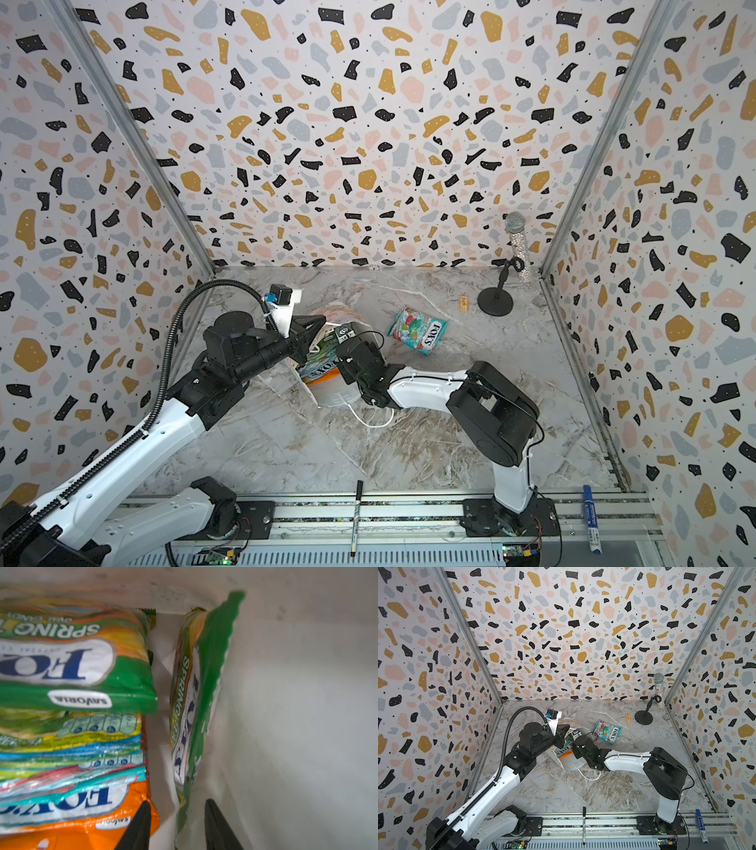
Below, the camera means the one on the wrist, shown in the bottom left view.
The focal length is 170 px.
The orange packet at pixel column 52, row 846 lies to the gripper's left.
For the jaws to point directly at the orange packet at pixel column 52, row 846, the camera frame direction is down.
